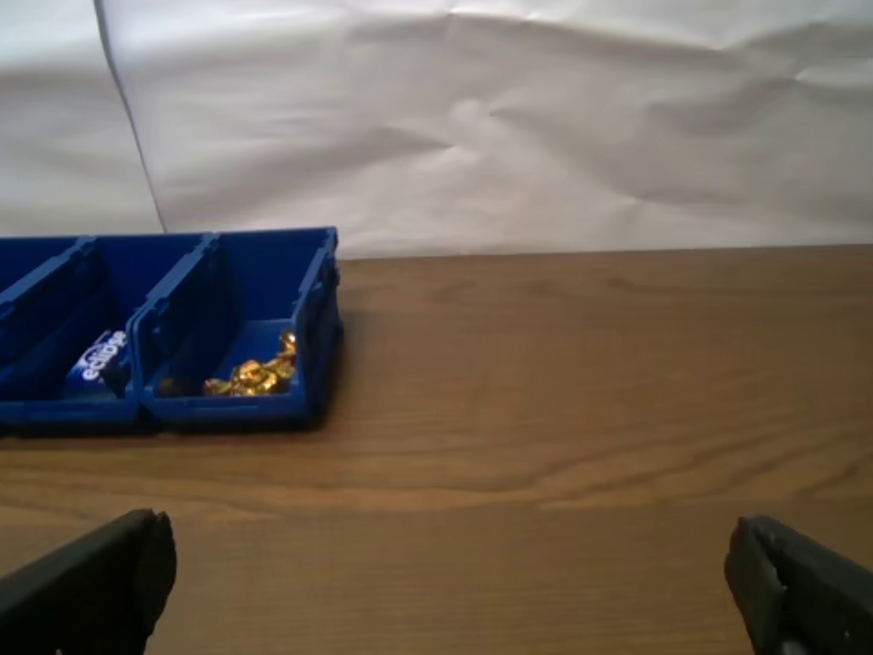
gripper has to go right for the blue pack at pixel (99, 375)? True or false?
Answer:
false
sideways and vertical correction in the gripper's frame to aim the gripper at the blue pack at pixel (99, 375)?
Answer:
0.235 meters to the left / 0.131 meters down
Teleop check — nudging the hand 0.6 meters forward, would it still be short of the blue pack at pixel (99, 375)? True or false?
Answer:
false
